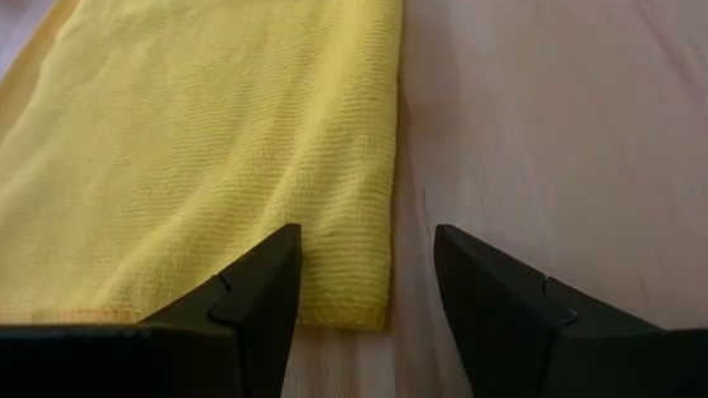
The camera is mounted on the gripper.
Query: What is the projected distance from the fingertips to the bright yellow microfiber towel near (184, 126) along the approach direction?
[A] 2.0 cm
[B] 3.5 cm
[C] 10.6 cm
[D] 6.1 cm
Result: [D] 6.1 cm
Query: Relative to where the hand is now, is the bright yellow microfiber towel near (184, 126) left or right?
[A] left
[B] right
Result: [A] left
